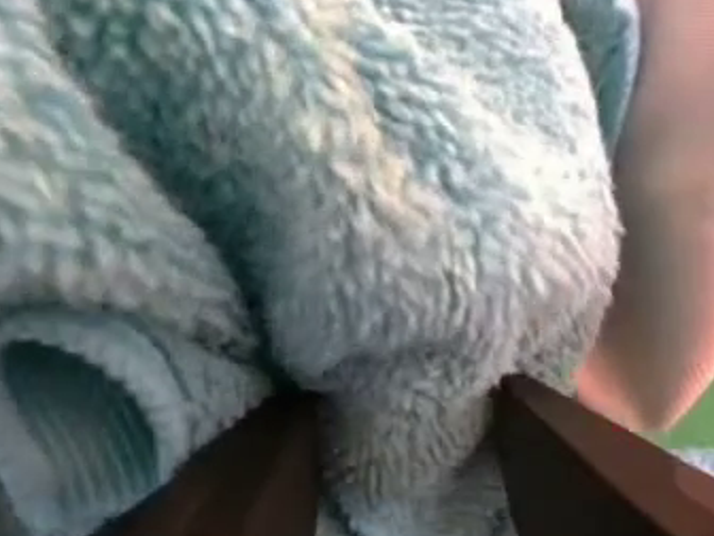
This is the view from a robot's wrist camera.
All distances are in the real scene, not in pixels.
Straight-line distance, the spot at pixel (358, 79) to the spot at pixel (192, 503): 2 in.
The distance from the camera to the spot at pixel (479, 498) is 4 in.
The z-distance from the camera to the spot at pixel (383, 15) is 4 in.
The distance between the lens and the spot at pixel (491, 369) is 4 in.
